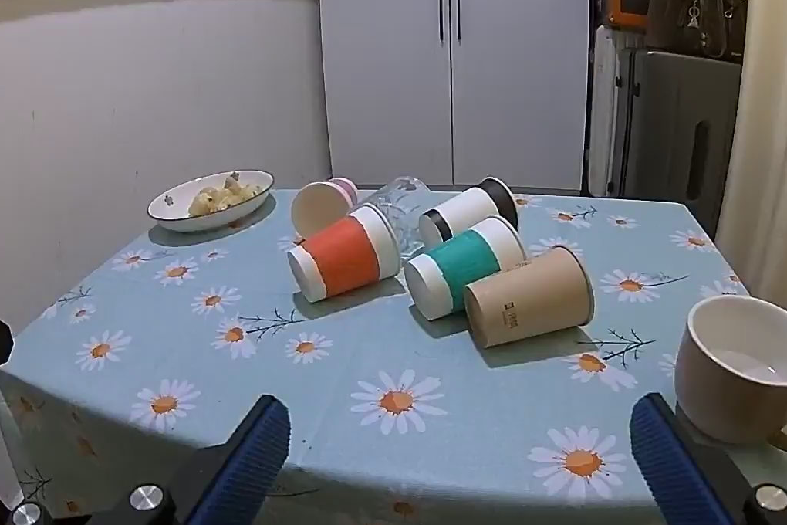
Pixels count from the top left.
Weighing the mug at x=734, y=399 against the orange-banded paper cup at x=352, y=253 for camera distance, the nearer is the mug.
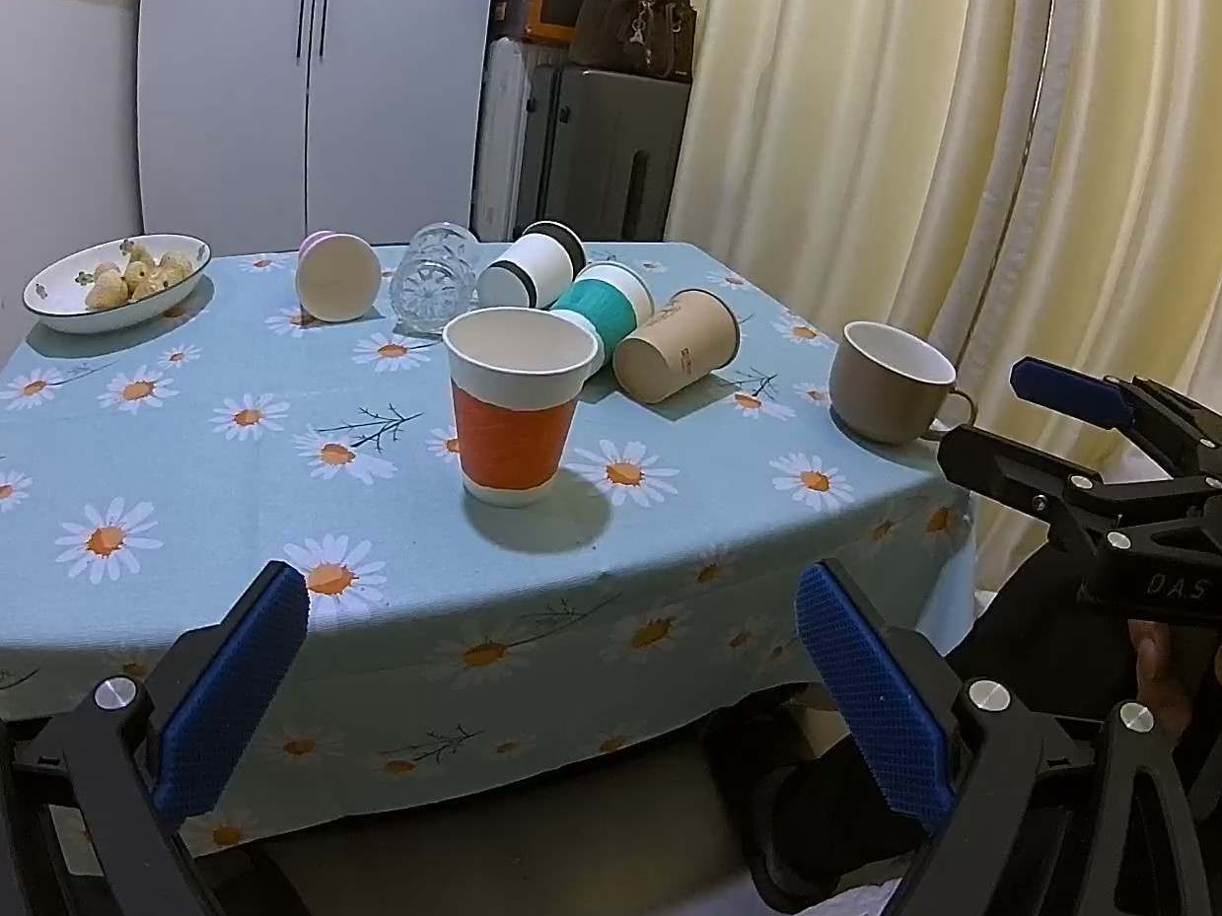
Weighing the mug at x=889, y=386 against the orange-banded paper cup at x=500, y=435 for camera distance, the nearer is the orange-banded paper cup.
